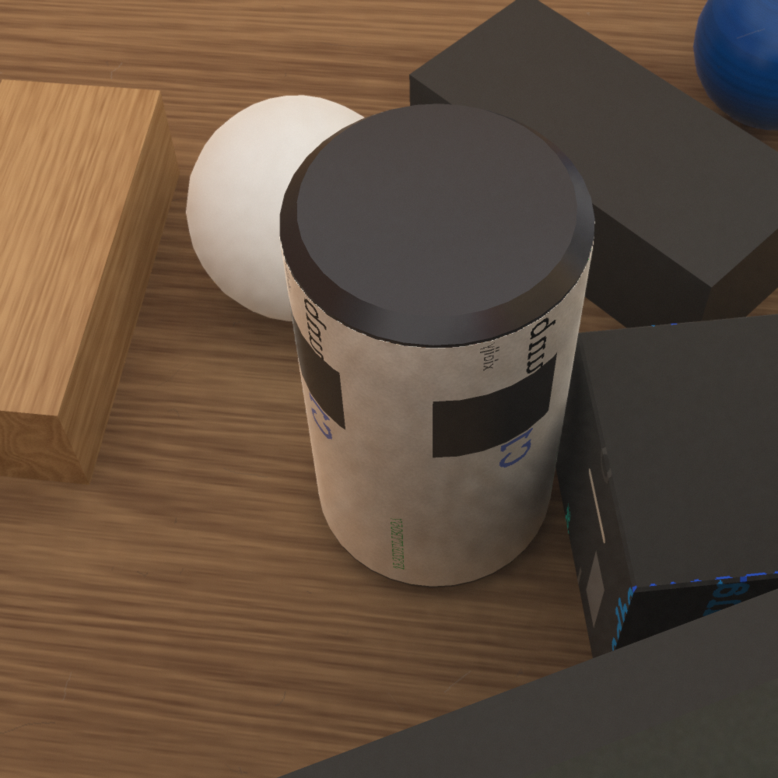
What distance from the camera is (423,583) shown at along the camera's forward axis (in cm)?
34.0

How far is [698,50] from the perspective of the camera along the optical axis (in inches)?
16.43

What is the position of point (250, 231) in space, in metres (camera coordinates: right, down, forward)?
(-0.038, -0.044, 0.349)

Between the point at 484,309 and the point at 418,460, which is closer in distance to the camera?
the point at 484,309

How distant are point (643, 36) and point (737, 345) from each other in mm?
196

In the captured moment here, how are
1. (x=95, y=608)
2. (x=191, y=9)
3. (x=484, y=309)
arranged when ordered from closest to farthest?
1. (x=484, y=309)
2. (x=95, y=608)
3. (x=191, y=9)

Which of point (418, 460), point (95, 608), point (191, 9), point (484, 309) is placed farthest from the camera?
point (191, 9)

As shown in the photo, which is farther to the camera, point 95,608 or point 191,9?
point 191,9

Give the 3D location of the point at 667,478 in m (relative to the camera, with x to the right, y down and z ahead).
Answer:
(0.064, 0.020, 0.288)

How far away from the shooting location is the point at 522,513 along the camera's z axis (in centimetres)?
32.4

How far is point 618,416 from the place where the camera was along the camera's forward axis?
297mm

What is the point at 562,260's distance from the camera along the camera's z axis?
252mm

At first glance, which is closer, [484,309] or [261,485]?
[484,309]

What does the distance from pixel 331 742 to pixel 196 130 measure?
0.224m

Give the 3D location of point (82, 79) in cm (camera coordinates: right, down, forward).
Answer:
(-11.2, -11.3, 45.9)

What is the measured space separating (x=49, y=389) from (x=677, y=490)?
0.549 ft

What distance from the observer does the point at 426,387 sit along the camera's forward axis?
0.259 meters

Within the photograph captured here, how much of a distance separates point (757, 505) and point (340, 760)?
16.1cm

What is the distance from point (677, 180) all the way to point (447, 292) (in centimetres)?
14.7

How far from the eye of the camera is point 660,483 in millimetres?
287

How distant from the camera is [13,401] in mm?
338

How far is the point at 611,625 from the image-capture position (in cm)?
30.2

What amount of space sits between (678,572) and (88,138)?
0.745 feet
